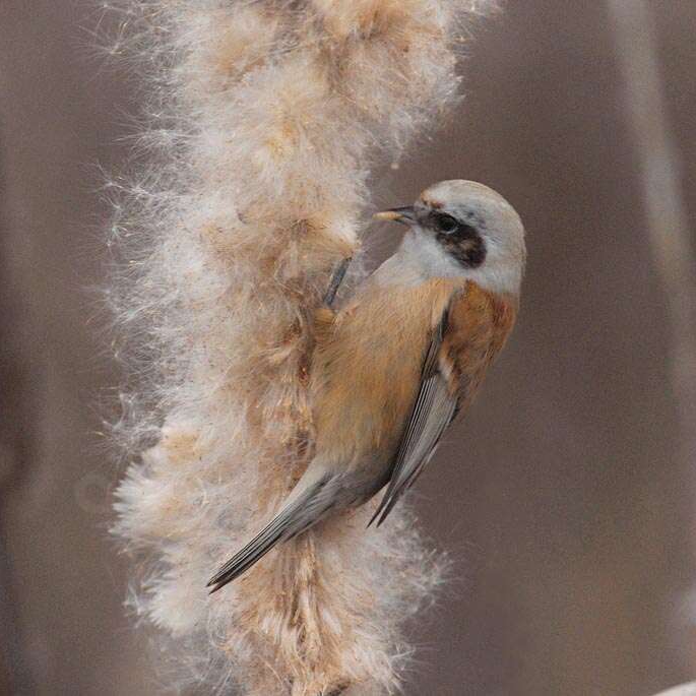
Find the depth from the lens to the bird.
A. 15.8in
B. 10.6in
B.
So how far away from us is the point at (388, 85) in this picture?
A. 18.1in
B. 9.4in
B.
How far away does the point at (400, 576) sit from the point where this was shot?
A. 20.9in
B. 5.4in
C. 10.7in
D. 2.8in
C.
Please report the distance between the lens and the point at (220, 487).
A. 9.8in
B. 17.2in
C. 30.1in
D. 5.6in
A.
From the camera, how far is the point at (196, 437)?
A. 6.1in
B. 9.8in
B.
